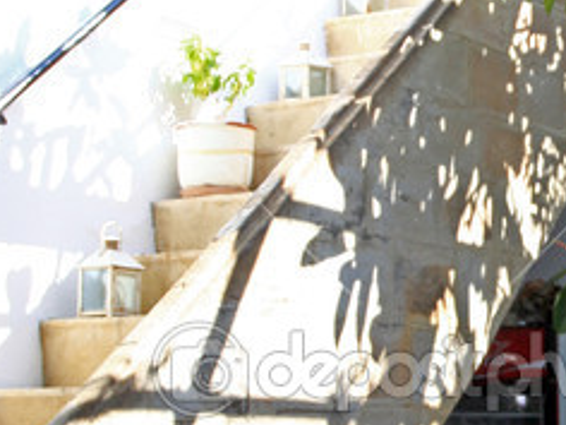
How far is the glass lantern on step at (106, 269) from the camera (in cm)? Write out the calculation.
Edges: (111, 222), (111, 316)
Real size ≈ 28.6 cm
Size in the image = 316 - 222 = 94 px
Focal length ≈ 1530 px
Distance = focal length × real size / size in the image = 1530 × 28.6 / 94 = 465.5 cm
